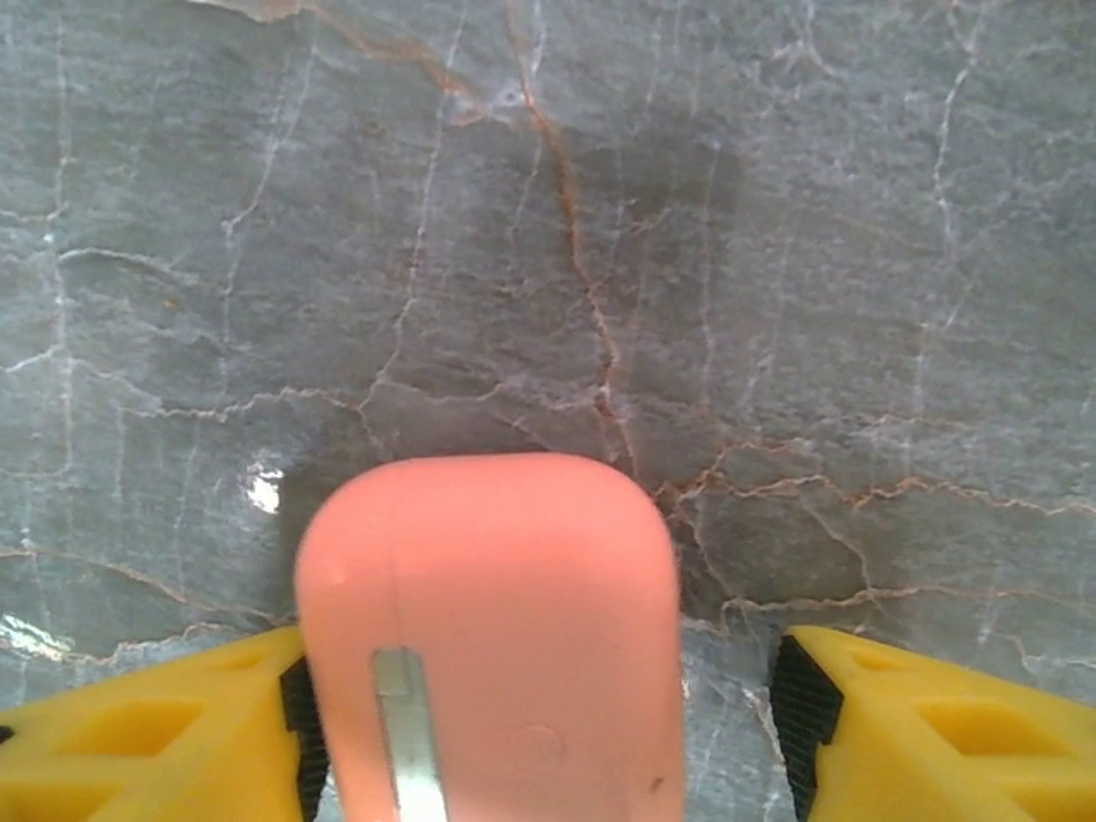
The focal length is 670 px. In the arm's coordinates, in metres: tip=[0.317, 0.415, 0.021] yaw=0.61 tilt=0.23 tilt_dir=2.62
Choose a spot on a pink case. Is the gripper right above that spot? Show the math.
Pink case: at (488, 634)
Spot straight below the gripper: (557, 657)
Offset right in the image ≈ -0.006 m
Offset up in the image ≈ 0.015 m
Image right, in the arm's axes = (cos(yaw), sin(yaw)) = (cos(0.61), sin(0.61)) = (0.820, 0.573)
Image up, in the arm's axes = (-sin(yaw), cos(yaw)) = (-0.573, 0.820)
Move = offset right * image right + offset up * image up = -0.006 * (0.820, 0.573) + 0.015 * (-0.573, 0.820) = (-0.014, 0.009) m
Target = tip + move = (0.317, 0.415) + (-0.014, 0.009) = (0.303, 0.424) m
Length of the move = sqrt((-0.014)^2 + 0.009^2) = 0.017 m
Lined up (within 0.02 m)? 0.017 < 0.02, so yes
